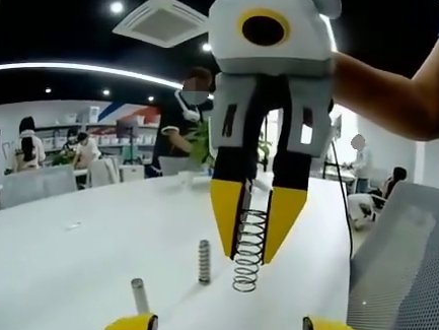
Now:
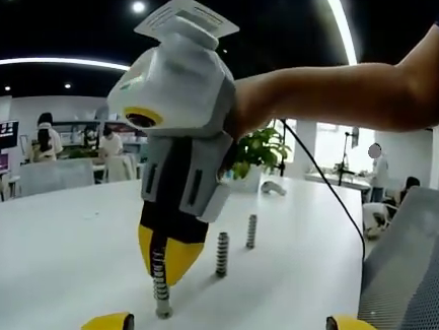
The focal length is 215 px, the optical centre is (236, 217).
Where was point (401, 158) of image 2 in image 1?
[385, 148]
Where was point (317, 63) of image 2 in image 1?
hidden
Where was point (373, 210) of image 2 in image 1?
[359, 201]
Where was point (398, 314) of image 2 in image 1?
[389, 313]
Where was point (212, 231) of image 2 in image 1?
[195, 234]
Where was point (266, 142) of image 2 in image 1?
hidden
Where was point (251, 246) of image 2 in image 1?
hidden
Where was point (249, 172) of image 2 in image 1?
hidden
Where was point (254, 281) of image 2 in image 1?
[240, 287]
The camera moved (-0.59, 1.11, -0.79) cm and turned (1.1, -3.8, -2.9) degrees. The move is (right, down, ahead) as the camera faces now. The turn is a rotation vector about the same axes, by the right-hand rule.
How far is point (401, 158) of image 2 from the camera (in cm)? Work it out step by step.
Same point in image 1: (385, 148)
Lens distortion: too large to triangulate
Depth by eye ≈ 323.7 cm
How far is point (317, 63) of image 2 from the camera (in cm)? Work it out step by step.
Same point in image 1: hidden, so can't triangulate
Depth by eye ≈ 283.6 cm
